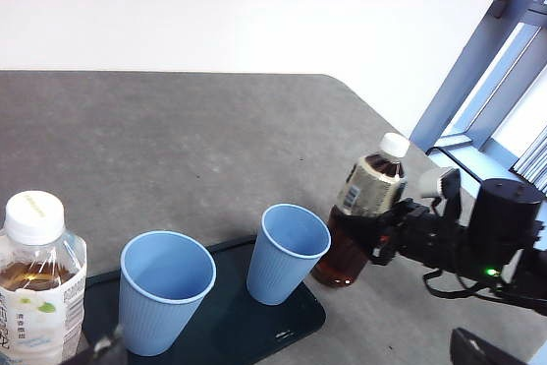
Operator: Pretend the robot grabs the bottle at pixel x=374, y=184 and brings it to the tray at pixel x=233, y=332. Does the gripper carry it left or right in the frame?
A. right B. left
Robot: B. left
Operator: Would the fingertips overshoot the bottle if the gripper advanced 90 cm?
A. Yes B. No
Robot: A. Yes
Operator: Which way in the image, up or down, should the robot move the tray at pixel x=233, y=332 to put it at the bottle?
A. up B. down
Robot: A. up
